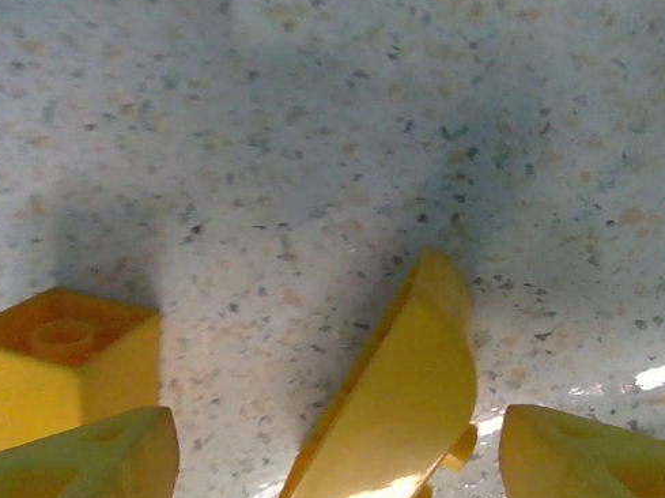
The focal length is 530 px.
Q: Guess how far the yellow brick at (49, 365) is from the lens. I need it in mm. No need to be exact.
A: 105
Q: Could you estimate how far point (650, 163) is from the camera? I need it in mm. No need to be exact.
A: 99
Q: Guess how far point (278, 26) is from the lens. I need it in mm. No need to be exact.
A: 108
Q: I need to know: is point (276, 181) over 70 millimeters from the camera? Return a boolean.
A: true
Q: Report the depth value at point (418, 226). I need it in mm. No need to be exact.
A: 113
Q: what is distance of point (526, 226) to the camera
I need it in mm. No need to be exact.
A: 108
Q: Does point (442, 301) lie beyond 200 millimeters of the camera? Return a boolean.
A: false
